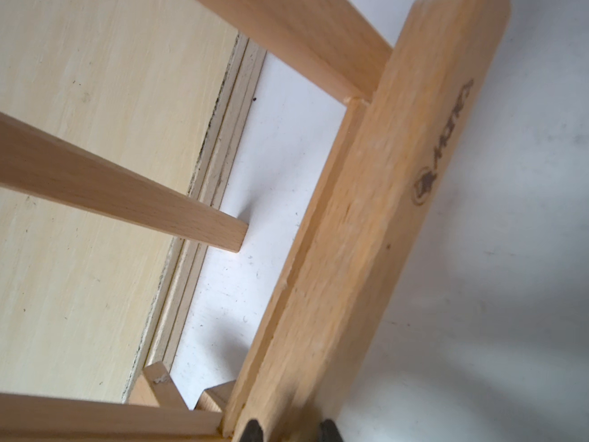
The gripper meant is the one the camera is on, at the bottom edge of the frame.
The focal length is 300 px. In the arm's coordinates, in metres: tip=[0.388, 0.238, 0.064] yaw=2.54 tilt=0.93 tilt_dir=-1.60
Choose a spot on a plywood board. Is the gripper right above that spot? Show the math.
Plywood board: pixel (28, 293)
Where the gripper would land: (292, 435)
Offset right in the image ≈ -0.302 m
Offset up in the image ≈ 0.072 m
Image right, in the arm's axes = (cos(yaw), sin(yaw)) = (cos(2.54), sin(2.54)) = (-0.824, 0.566)
Image up, in the arm's axes = (-sin(yaw), cos(yaw)) = (-0.566, -0.824)
Move = offset right * image right + offset up * image up = -0.302 * (-0.824, 0.566) + 0.072 * (-0.566, -0.824) = (0.208, -0.230) m
New position = tip + move = (0.388, 0.238) + (0.208, -0.230) = (0.596, 0.008) m
Length of the move = sqrt(0.208^2 + (-0.230)^2) = 0.310 m
Lined up (within 0.02 m)? 0.310 >= 0.02, so no
